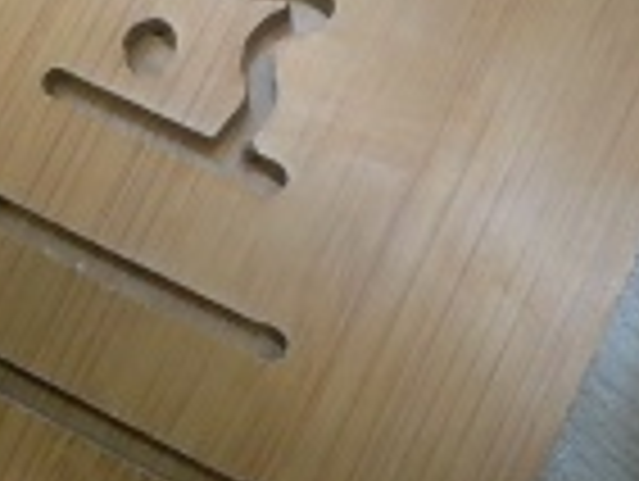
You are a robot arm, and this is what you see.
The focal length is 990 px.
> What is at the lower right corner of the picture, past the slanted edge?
A greyish surface
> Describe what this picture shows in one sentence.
A close-up of a light brown, grained wooden board with straight slots, a curved cutout and a round hole, lying at an angle with a grey surface visible beyond its edge.
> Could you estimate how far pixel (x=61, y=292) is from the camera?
10.0 cm
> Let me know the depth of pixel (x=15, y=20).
10.5 cm
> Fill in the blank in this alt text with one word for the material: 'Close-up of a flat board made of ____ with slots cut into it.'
Wood
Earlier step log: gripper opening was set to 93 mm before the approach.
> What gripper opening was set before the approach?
93 mm
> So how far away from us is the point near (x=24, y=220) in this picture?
10.2 cm
